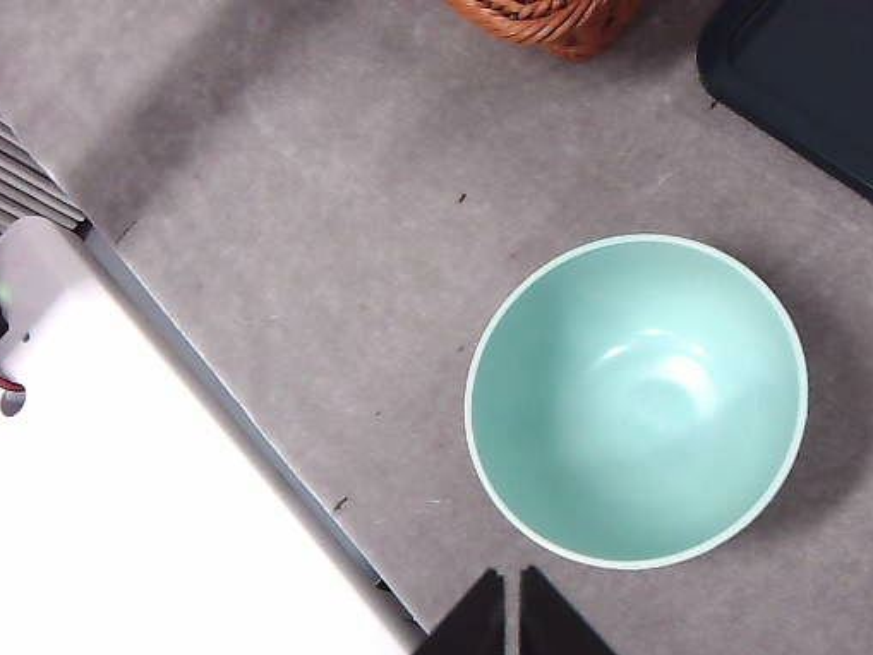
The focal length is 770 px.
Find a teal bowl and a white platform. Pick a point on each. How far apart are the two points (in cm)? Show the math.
Teal bowl: at (635, 400), depth ≈ 32.1 cm
White platform: at (119, 568), depth ≈ 39.2 cm
Gap across the image ≈ 26.3 cm
Depth gap = 39.2 − 32.1 = 7.1 cm
Distance = √(gap across the image² + depth gap²) = √(26.3² + 7.1²) = 27.2 cm
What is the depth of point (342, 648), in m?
0.341
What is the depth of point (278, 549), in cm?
36.4
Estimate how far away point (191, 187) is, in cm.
44.2
